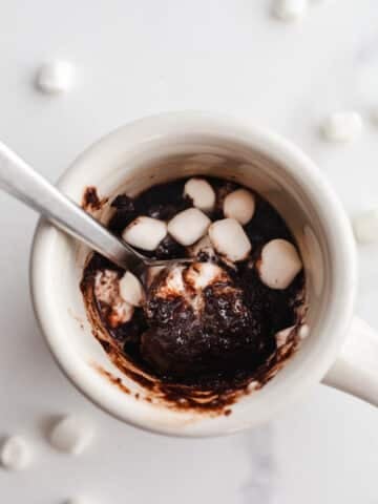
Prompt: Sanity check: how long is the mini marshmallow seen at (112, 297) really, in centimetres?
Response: 1.7 centimetres

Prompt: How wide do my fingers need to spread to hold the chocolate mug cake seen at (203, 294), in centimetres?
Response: 6.8 centimetres

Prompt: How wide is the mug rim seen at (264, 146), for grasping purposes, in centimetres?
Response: 8.9 centimetres

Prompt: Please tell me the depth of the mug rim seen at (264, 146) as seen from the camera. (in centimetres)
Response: 34.1 centimetres

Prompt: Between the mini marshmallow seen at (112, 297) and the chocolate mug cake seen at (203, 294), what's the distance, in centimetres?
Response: 2.7 centimetres

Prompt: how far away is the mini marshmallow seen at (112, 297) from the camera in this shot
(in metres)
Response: 0.368 metres

